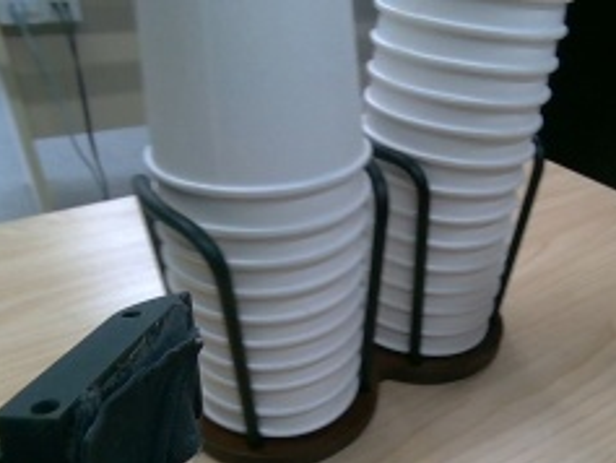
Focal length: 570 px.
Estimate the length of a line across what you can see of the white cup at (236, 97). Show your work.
Actual span ≈ 7.3 cm
Edge pixels: (146, 97), (357, 97)
Apparent span = 357 - 146 = 211 px
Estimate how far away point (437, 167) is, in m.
0.258
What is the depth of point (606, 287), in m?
0.418
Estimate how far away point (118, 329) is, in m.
0.082
